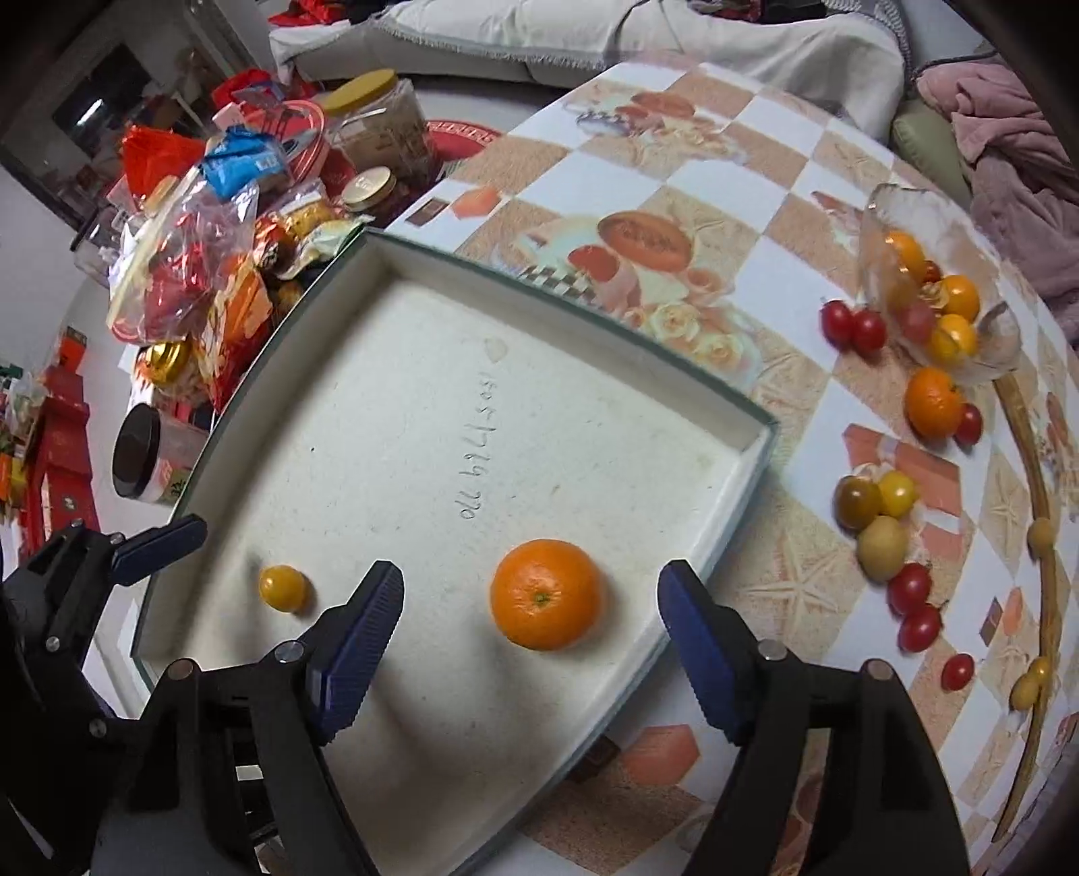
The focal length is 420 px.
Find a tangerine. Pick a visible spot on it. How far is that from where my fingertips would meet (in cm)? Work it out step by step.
Where the fingertips would meet: pixel (533, 574), depth ≈ 12.9 cm
Tangerine: pixel (545, 585), depth ≈ 12.5 cm
Ahead = object depth - fingertip depth = 12.5 - 12.9 = -0.4 cm
Right of the fingertips ≈ 0.4 cm
Down from the fingertips ≈ 0.2 cm
Distance = √(ahead² + right² + down²) = √((-0.4)² + 0.4² + 0.2²) = 0.6 cm
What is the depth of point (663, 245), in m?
0.188
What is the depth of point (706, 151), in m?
0.206
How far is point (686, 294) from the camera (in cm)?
17.9
